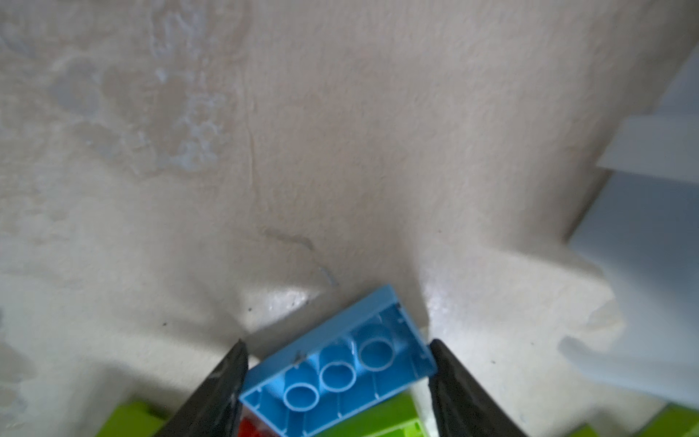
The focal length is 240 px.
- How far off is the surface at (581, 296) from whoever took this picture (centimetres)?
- around 9.4cm
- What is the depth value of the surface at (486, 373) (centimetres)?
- around 10.5cm
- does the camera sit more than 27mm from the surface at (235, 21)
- yep
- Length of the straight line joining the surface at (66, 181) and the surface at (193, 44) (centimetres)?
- around 5.6cm
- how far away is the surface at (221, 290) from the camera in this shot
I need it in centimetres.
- around 8.8cm
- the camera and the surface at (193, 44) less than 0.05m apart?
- nope
